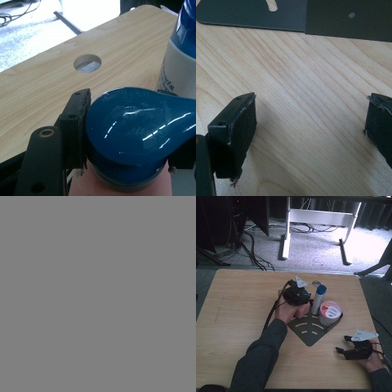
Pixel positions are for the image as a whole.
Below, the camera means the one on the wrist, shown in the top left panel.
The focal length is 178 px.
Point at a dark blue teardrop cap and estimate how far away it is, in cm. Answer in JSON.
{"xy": [146, 126], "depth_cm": 6.9}
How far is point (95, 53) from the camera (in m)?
0.335
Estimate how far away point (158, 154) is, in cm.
6.7
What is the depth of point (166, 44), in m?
0.344
